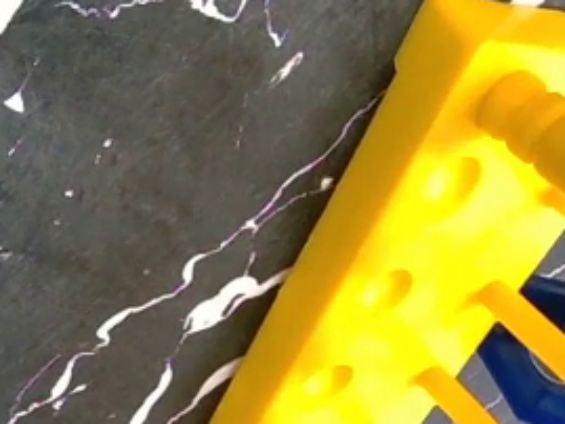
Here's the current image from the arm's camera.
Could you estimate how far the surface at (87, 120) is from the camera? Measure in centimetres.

16.6cm

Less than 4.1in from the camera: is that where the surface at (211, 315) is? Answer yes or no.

No

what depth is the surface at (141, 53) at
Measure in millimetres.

165mm

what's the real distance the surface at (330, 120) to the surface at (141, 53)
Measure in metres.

0.053m

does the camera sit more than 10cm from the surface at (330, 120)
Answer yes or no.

Yes

